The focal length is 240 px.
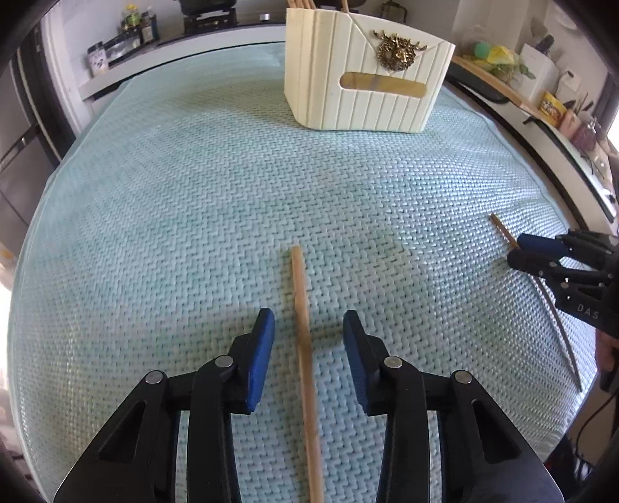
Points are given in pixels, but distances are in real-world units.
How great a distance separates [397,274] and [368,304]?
29 mm

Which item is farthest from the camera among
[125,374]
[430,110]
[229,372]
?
[430,110]

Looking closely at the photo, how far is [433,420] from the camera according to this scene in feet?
0.321

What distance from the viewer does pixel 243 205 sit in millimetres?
164

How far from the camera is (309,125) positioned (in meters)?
0.213

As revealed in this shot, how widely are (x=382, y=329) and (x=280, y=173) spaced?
0.136 metres

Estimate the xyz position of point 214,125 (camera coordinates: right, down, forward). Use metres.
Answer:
(-0.100, -0.142, 0.217)

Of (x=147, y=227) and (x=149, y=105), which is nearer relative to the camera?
(x=147, y=227)

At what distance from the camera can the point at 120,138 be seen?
0.700ft

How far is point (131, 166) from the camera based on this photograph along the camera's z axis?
0.186 m

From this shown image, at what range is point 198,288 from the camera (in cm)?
13.2

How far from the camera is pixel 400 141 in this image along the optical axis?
22.4 cm

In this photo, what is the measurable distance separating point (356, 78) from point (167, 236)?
20.5cm

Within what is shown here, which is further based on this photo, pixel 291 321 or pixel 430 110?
pixel 430 110

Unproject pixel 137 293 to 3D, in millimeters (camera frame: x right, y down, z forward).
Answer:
(-111, 24, 126)

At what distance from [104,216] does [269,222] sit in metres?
0.156

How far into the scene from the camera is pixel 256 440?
3.63 inches

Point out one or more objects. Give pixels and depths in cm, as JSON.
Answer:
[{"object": "cream ribbed utensil holder", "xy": [363, 73], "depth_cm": 16.3}, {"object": "mat", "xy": [174, 201], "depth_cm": 16.3}, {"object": "wooden chopstick", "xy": [304, 341], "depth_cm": 12.0}]
